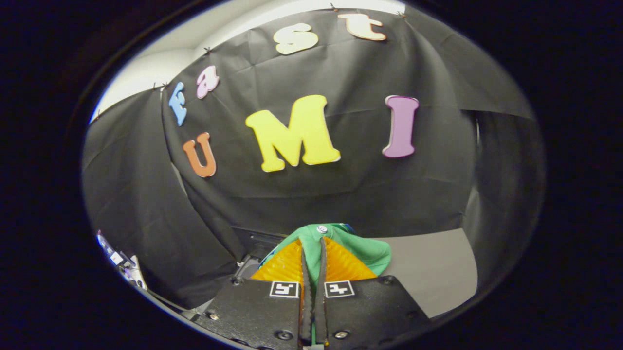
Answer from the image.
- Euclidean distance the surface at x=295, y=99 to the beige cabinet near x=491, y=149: Beige cabinet not found.
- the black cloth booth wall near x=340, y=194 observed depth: 0.686 metres.
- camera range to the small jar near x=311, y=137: Small jar not visible.
